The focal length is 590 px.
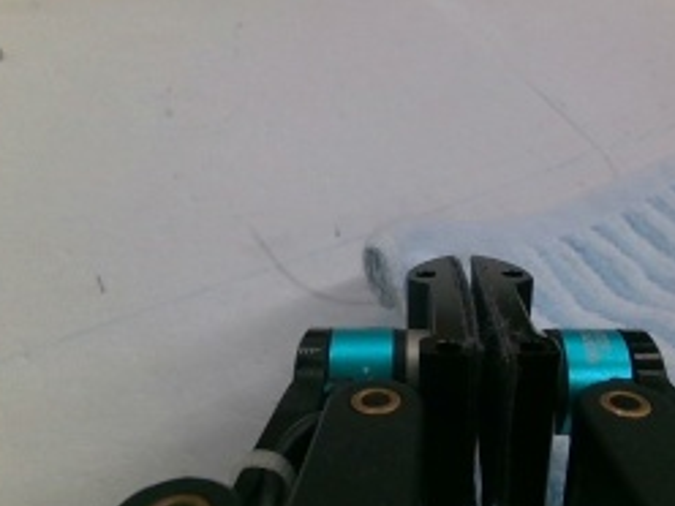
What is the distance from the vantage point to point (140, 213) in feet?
0.571

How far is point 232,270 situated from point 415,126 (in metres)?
0.096

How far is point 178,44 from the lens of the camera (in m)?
0.230

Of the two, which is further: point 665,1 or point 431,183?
point 665,1

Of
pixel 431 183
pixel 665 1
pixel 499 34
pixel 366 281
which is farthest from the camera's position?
pixel 665 1

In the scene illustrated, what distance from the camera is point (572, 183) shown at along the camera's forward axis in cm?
21.5

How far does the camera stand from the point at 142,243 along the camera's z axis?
0.167m

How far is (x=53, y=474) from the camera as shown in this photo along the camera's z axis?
12.5cm

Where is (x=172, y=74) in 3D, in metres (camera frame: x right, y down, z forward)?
(-0.057, -0.062, 0.217)

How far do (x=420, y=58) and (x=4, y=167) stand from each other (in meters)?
0.160

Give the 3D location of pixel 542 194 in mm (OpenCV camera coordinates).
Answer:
(75, -21, 208)

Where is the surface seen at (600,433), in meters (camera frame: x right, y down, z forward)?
(0.030, 0.020, 0.063)

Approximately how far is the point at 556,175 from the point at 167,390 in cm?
15.6

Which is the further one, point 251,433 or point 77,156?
point 77,156

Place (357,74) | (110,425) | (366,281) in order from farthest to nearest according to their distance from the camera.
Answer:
1. (357,74)
2. (366,281)
3. (110,425)

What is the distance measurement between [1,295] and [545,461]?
132 mm

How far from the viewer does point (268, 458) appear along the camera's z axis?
0.225 feet

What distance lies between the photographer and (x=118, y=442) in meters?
0.131

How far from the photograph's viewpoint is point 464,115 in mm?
231

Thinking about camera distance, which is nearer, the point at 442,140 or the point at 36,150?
the point at 36,150

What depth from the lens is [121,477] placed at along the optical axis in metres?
0.126

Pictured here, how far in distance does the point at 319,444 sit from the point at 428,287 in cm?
4.2

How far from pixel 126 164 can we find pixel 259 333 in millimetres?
71
